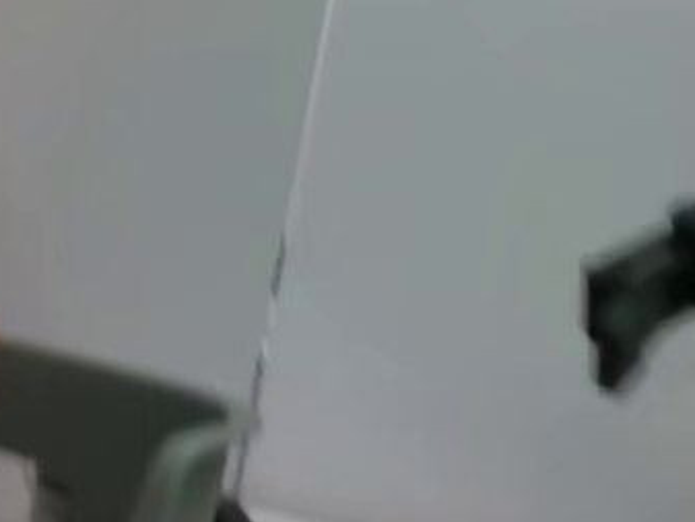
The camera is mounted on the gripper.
Pixel x=580, y=426 has a depth from the camera of 88.2cm.
distance from pixel x=669, y=69 to pixel x=277, y=304 is roughly 33.5cm
The photo places pixel x=683, y=366 at a depth of 86.0cm.
As far as I can tell, pixel x=227, y=335 is 90.2cm from the camera.
The camera sees pixel x=277, y=304 at a depth of 95.3cm.
Pixel x=252, y=386 is at a depth of 95.0cm.
